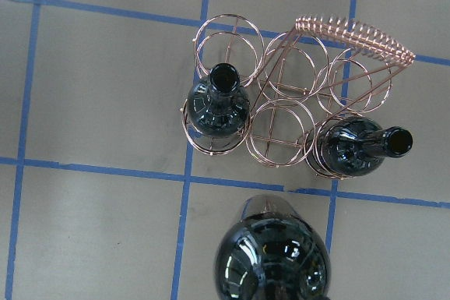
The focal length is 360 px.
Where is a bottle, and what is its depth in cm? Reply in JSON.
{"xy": [216, 100], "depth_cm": 34.2}
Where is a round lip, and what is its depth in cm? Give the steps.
Location: (223, 75)
Edges: (224, 63), (224, 93)
Size in pixels = 93 - 63 = 30 px
Actual size ≈ 2.5 cm
Depth = focal length * actual size / size in pixels = 360 * 2.5 / 30 = 30.0 cm
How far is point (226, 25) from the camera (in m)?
0.562
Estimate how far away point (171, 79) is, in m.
0.554
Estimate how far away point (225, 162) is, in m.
0.568
